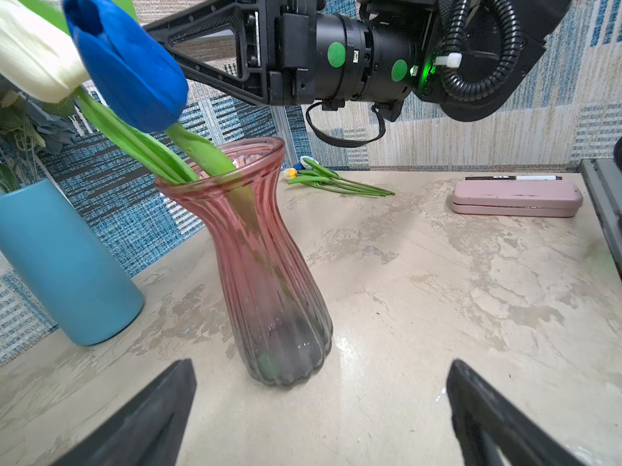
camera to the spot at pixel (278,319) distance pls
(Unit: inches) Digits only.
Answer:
9.3
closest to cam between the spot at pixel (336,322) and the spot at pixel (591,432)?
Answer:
spot at pixel (591,432)
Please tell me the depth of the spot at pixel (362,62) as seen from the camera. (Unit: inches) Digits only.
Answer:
7.8
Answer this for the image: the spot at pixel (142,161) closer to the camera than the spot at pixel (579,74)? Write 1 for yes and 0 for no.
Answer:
1
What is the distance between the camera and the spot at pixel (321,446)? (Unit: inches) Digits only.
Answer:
8.9
